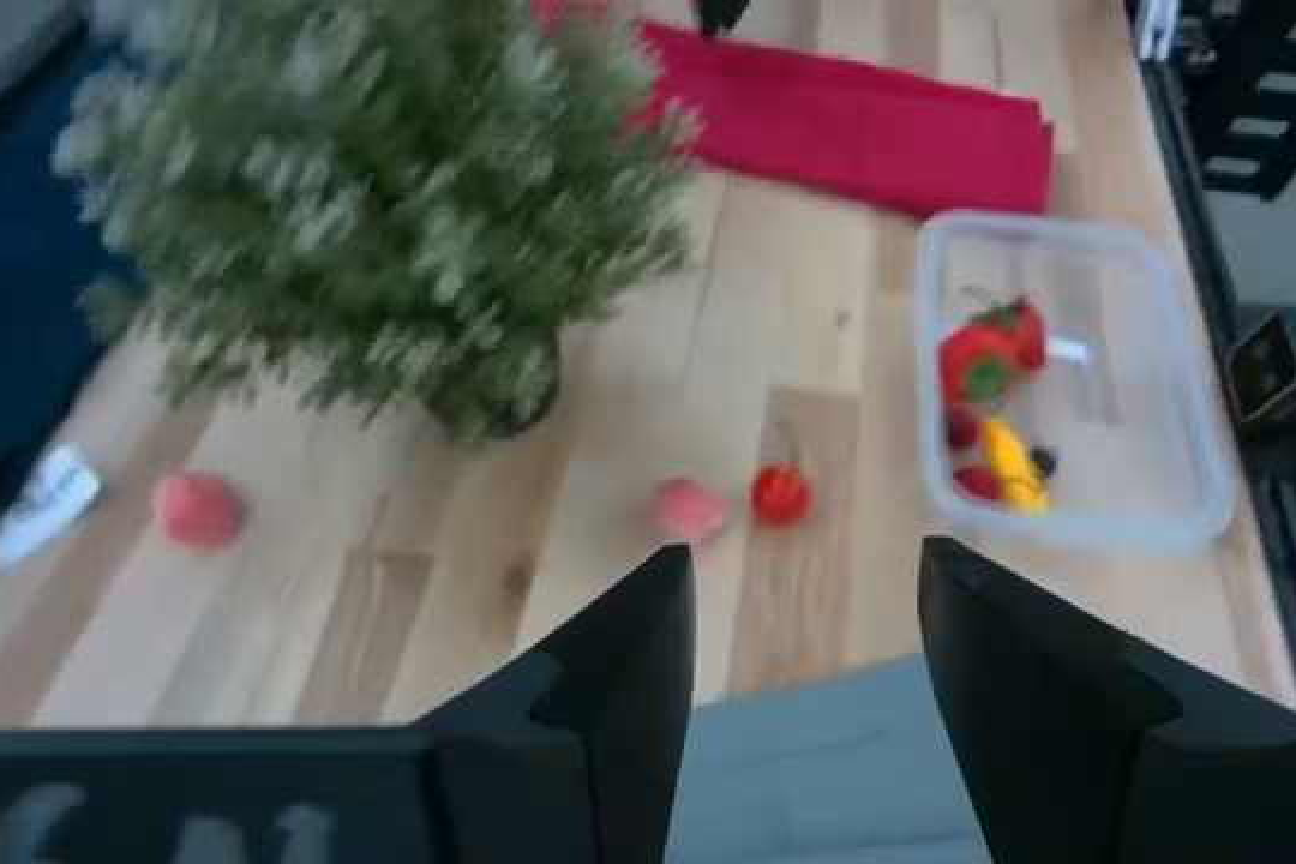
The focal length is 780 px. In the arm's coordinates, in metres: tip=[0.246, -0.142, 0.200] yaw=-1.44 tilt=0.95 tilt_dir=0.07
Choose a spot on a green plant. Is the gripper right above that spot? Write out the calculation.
Green plant: at (375, 202)
Going straight down, the gripper lands at: (712, 816)
Gap right in the image ≈ -0.104 m
Gap up in the image ≈ 0.126 m
Image right, in the arm's axes = (cos(yaw), sin(yaw)) = (cos(-1.44), sin(-1.44)) = (0.130, -0.991)
Image up, in the arm's axes = (-sin(yaw), cos(yaw)) = (0.991, 0.130)
Move = gap right * image right + gap up * image up = -0.104 * (0.130, -0.991) + 0.126 * (0.991, 0.130) = (0.111, 0.119) m
Goal = tip + move = (0.246, -0.142) + (0.111, 0.119) = (0.357, -0.023) m
Distance to move = sqrt(0.111^2 + 0.119^2) = 0.163 m
Lined up (within 0.02 m)? 0.163 >= 0.02, so no
